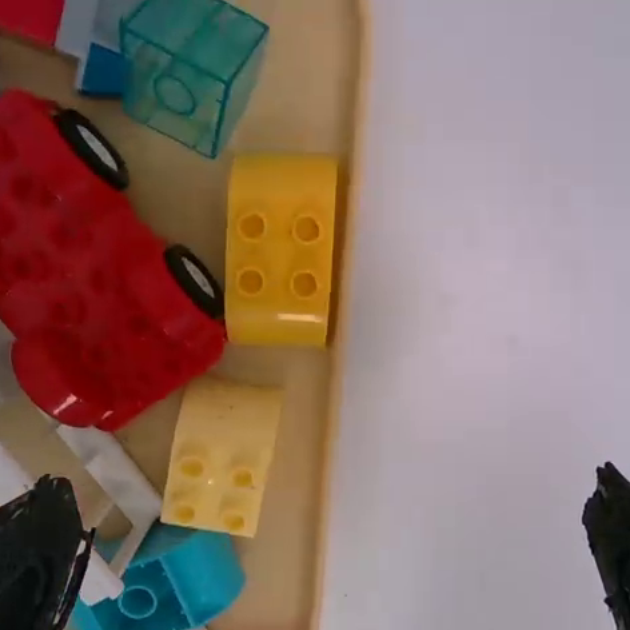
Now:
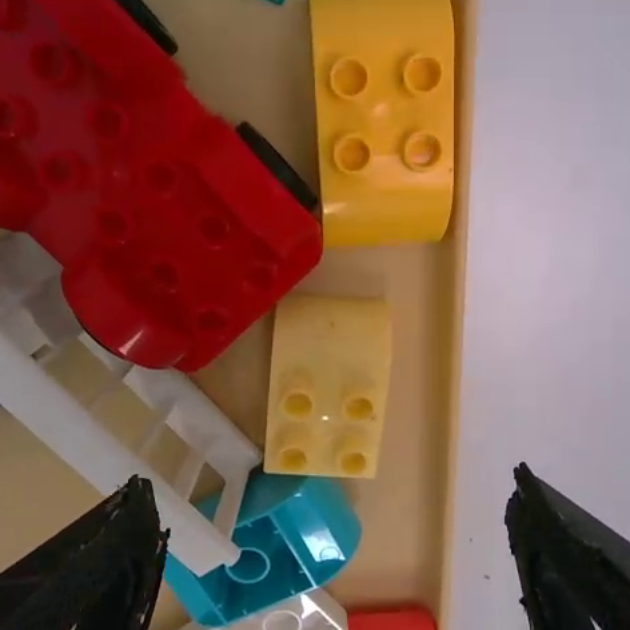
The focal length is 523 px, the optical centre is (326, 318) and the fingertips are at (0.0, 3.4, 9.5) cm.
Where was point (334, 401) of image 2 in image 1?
[222, 470]
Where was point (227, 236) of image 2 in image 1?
[150, 331]
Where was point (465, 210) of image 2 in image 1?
[343, 326]
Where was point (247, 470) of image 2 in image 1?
[153, 517]
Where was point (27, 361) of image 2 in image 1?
out of view
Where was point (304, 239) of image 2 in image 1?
[207, 340]
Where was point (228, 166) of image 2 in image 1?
[151, 282]
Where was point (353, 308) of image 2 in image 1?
[249, 396]
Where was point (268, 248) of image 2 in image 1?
[178, 345]
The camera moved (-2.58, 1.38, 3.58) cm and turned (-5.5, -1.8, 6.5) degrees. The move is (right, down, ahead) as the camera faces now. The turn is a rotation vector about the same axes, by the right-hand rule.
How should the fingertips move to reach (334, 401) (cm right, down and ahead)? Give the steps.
Same point in image 1: (222, 470)
Lens distortion: small
Corrected for the turn = (222, 470) rotated by (5.5, 1.8, -6.5) degrees = (256, 426)
Parallax in x = 256 - 334 = -78 px
Pixels from centre = 256 - 326 = -70 px
Depth = (focal length · move right - pixels from centre · move ahead) / parallax = (523 · (-2.58) - (-70) · 3.58) / (-78) = (-1349.34 - (-250.6)) / (-78) = -1098.74 / (-78) = 14.1 cm
Right of the camera = (x - centre x) · depth / focal length = (334 - 326) · 14.1 / 523 = 0.2 cm
Down from the camera = (y - centre y) · depth / focal length = (401 - 318) · 14.1 / 523 = 2.2 cm
From the fingertips = (right, down, depth) - fingertips = (0.2, 2.2, 14.1) - (0.0, 3.4, 9.5) = (0.2, -1.2, 4.6) cm
If I closed now, would that point be between the fingertips? no
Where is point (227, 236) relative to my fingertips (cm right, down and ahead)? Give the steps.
Same point in image 1: (150, 331)
Lens distortion: small
Corrected for the turn = (150, 331) rotated by (5.5, 1.8, -6.5) degrees = (168, 300)
Parallax in y = 300 - 236 = 64 px
Pixels from centre = 300 - 318 = -18 px
Depth = (focal length · move down - pixels from centre · move ahead) / parallax = (523 · 1.38 - (-18) · 3.58) / 64 = (721.74 - (-64.44)) / 64 = 786.18 / 64 = 12.3 cm
Right of the camera = (x - centre x) · depth / focal length = (227 - 326) · 12.3 / 523 = -2.3 cm
Down from the camera = (y - centre y) · depth / focal length = (236 - 318) · 12.3 / 523 = -1.9 cm
From the fingertips = (right, down, depth) - fingertips = (-2.3, -1.9, 12.3) - (0.0, 3.4, 9.5) = (-2.3, -5.3, 2.8) cm
If I closed now, would that point be between the fingertips? no
